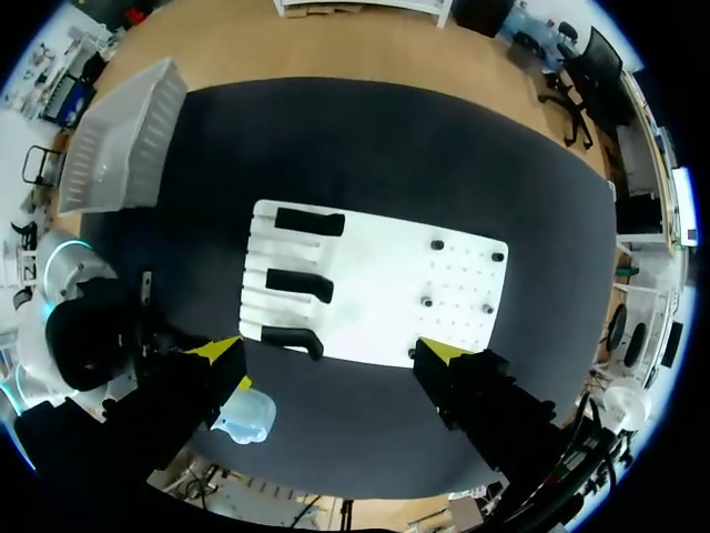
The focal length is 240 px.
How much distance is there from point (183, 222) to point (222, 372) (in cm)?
25.9

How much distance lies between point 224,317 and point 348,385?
171 millimetres

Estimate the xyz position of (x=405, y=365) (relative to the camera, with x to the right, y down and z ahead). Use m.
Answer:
(0.074, 0.120, 0.240)

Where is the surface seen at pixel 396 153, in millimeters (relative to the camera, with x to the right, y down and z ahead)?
(63, -118, 238)

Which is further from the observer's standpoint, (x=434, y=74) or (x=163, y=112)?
(x=434, y=74)

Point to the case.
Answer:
(246,416)

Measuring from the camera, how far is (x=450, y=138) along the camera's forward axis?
0.233 metres

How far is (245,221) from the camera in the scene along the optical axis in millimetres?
251

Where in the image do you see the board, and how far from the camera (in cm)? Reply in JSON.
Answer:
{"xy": [377, 289], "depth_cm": 23.9}

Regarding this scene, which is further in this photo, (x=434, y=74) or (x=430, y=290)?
(x=434, y=74)

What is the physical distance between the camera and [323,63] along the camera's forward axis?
963 millimetres

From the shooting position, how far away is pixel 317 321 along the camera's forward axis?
0.799 feet

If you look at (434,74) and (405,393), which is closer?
(405,393)

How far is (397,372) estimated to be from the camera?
245 mm

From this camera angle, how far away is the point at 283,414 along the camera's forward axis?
0.258m

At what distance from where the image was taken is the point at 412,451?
0.249m

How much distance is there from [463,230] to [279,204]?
20.5 centimetres

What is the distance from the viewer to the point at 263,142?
0.812 feet

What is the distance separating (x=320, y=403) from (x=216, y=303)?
178 millimetres
